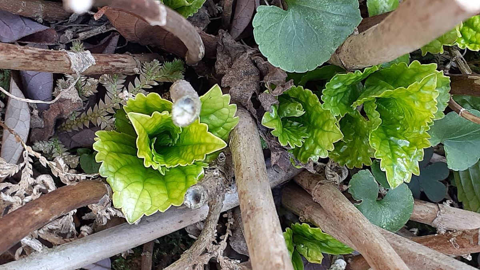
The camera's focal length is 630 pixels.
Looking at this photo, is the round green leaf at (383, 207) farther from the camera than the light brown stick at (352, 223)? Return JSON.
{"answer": true}
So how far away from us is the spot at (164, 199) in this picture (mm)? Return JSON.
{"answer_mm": 343}
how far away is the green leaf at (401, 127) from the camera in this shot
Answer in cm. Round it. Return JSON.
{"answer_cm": 37}
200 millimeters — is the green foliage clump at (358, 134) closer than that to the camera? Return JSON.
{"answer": false}
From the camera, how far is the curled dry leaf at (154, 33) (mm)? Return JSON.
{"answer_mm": 382}
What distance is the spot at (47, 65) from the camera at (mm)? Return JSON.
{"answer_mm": 342}
